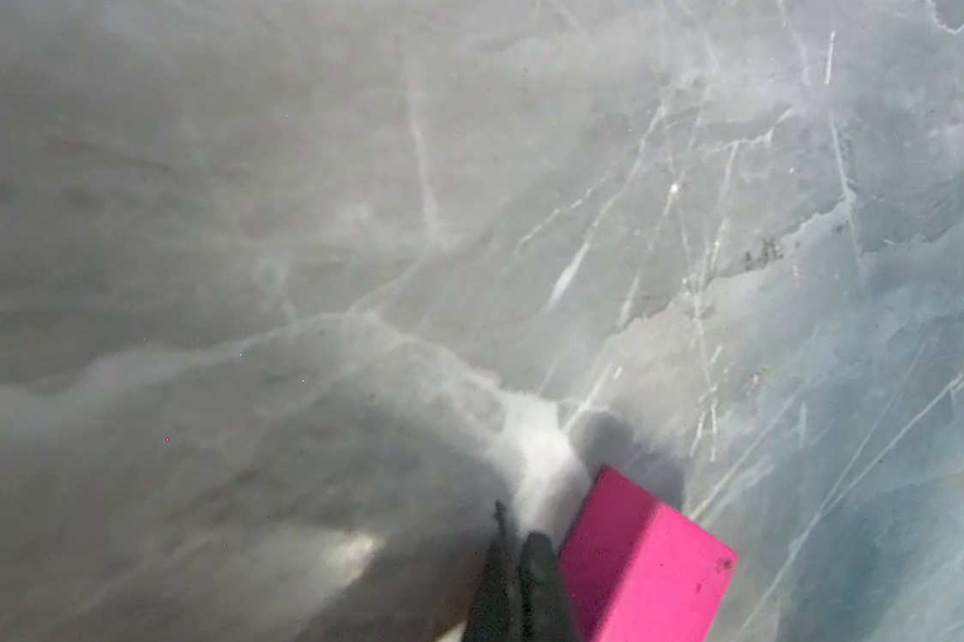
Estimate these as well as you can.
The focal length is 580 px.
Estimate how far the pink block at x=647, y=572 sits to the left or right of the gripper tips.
Probably 2.1 cm to the right.
